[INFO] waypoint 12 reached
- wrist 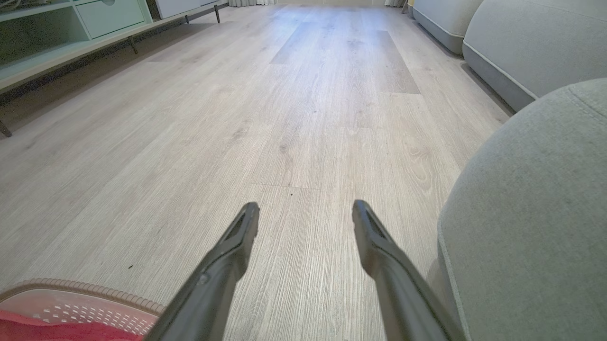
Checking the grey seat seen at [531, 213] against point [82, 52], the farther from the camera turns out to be point [82, 52].
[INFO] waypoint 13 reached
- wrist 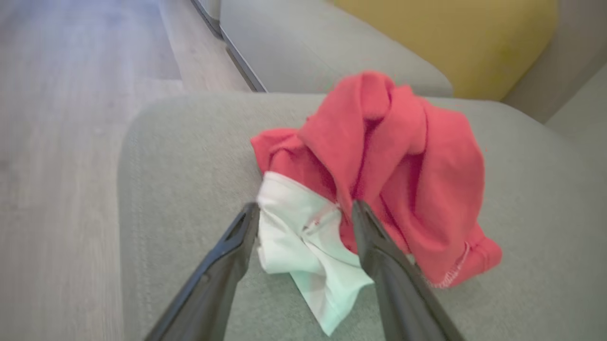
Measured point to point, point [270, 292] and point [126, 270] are 11.8 cm apart.
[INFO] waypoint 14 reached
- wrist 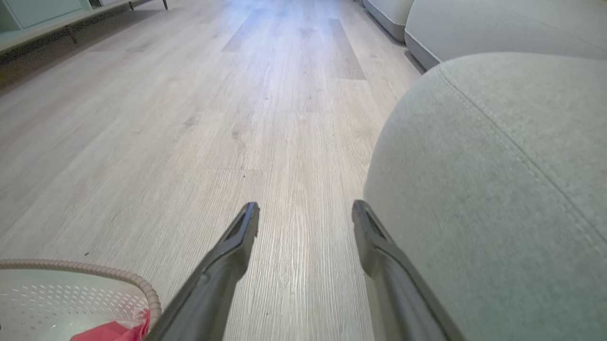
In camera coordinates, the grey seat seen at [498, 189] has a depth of 15.8 cm.
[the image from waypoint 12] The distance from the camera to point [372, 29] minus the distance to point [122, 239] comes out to 146.4 cm.
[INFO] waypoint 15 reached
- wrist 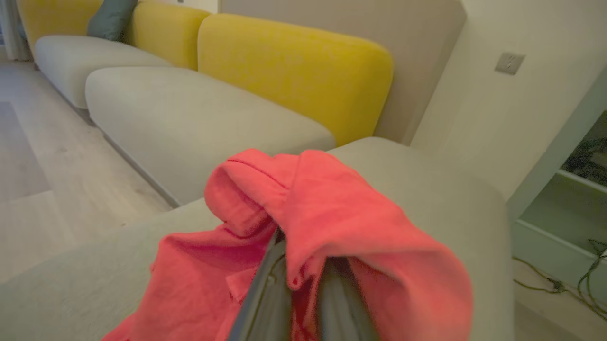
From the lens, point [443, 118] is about 115.7 cm away.
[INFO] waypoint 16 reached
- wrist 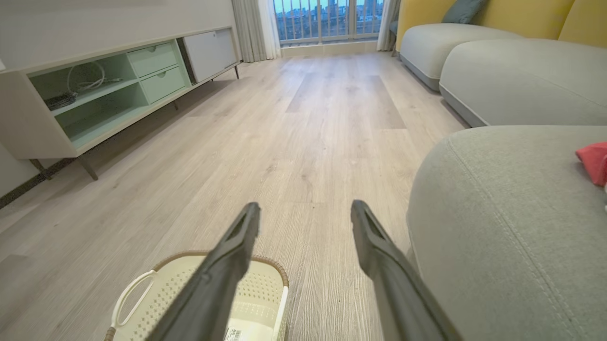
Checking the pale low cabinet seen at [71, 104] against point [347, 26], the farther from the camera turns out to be point [347, 26].
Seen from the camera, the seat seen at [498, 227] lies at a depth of 28.0 cm.
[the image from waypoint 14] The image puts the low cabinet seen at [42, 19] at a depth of 104.3 cm.
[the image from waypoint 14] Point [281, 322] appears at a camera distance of 38.5 cm.
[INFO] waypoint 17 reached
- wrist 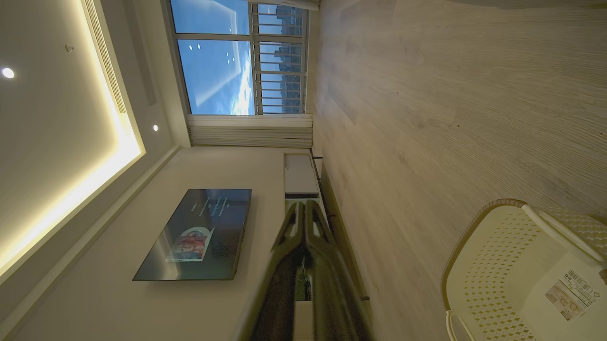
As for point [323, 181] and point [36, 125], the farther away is point [323, 181].
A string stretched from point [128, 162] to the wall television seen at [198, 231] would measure 169.5 cm.
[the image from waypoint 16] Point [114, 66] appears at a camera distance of 131.8 cm.
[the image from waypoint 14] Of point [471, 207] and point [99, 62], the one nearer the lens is point [471, 207].
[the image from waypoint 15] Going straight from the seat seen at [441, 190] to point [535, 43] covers 80.1 cm.
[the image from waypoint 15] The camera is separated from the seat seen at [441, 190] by 63.0 cm.
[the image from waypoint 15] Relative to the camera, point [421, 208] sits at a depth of 52.3 cm.
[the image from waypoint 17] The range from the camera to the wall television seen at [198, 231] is 210.4 cm.
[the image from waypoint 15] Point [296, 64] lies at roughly 104.4 cm from the camera.
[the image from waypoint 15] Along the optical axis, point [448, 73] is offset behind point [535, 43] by 23.9 cm.
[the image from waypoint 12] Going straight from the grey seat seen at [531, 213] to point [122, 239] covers 66.6 cm.
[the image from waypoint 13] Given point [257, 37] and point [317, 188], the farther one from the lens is point [257, 37].
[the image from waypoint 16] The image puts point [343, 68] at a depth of 270.9 cm.
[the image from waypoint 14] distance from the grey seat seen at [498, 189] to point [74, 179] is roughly 85.8 cm
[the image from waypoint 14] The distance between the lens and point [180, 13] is 203.0 cm.
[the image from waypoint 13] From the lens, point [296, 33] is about 75.5 cm away.
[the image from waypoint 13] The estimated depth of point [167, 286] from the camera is 17.0 cm.
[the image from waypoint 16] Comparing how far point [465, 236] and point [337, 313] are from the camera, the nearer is point [465, 236].
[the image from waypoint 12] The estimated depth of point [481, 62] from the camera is 105.4 cm.
